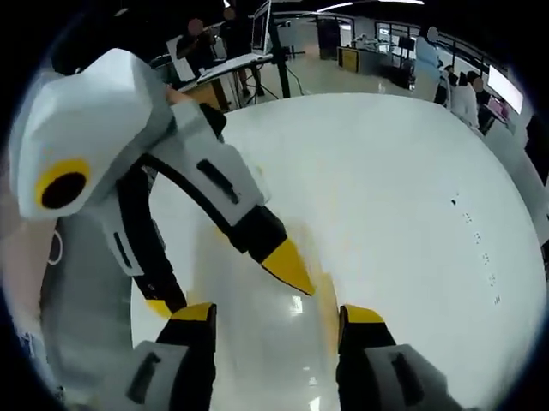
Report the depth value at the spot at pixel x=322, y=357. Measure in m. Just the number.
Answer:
0.146
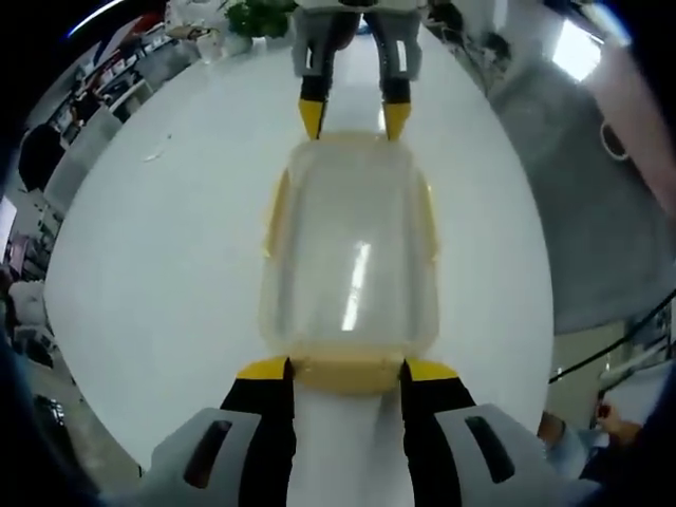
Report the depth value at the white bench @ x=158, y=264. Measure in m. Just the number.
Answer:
0.181
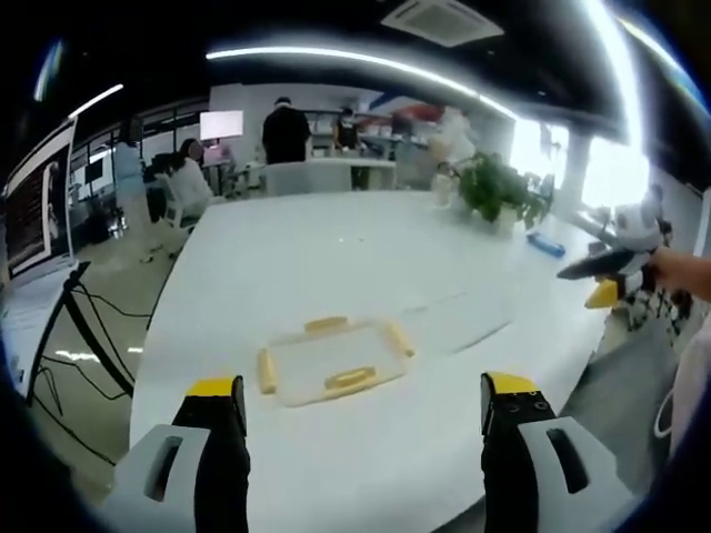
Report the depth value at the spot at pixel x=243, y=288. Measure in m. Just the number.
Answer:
0.408
